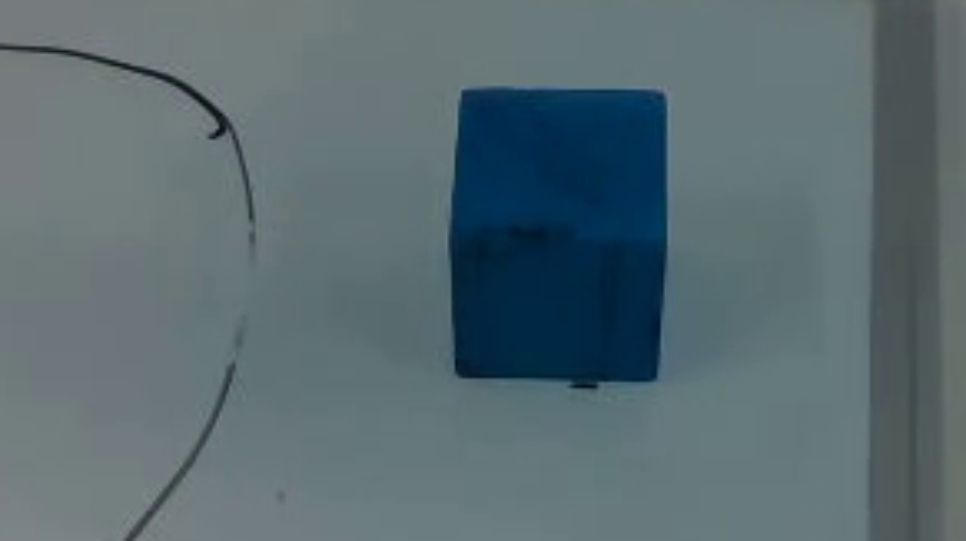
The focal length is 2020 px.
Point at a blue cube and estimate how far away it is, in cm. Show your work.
Pixel: (556, 200)
Opposite edges: (559, 91), (559, 380)
Size in the image = 380 - 91 = 289 px
True size: about 6.9 cm
Depth = focal length * true size / size in the image = 2020 * 6.9 / 289 = 48.2 cm
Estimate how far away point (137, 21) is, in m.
0.584
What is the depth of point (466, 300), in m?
0.470
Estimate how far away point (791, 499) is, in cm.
46.8
